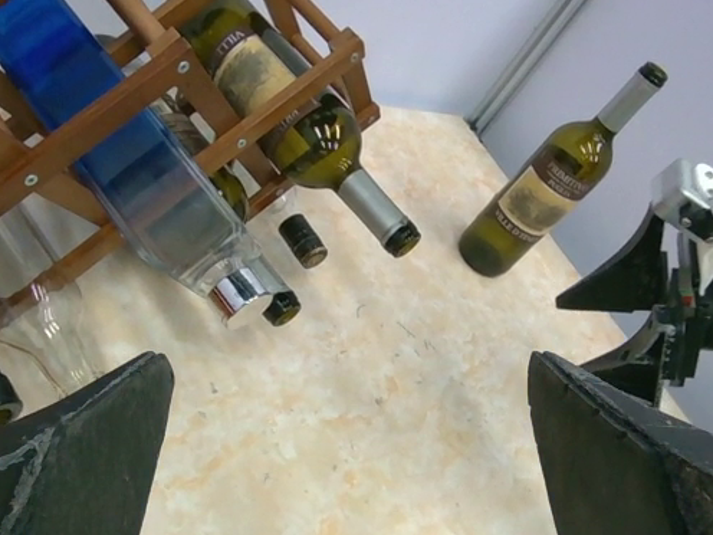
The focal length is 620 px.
> How is the wine bottle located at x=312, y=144 positioned relative to the camera? Give its x, y, z in inches, where the axes are x right, y down, z forward.
[-1.0, -4.2, 18.8]
